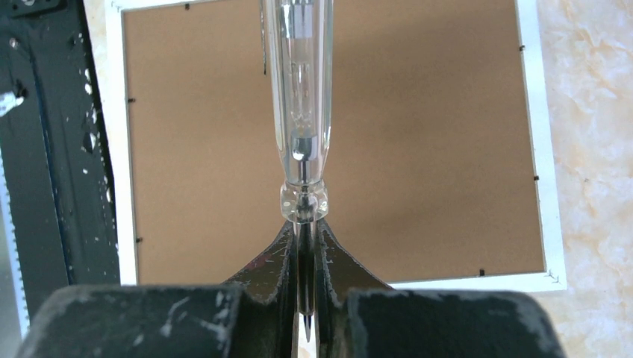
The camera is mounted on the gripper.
Please tell me the depth of pixel 125,315 as seen from the camera.
a: 5.8 cm
b: 3.3 cm
Answer: b
Give me the depth of pixel 260,60.
a: 9.8 cm
b: 22.3 cm
c: 14.8 cm
d: 33.6 cm
Answer: d
distance from camera to pixel 95,205?
a: 36.2 cm
b: 78.1 cm
Answer: a
How far is pixel 43,178 from me, looking through this camera?
a: 17.4 cm
b: 75.5 cm
c: 36.3 cm
Answer: c
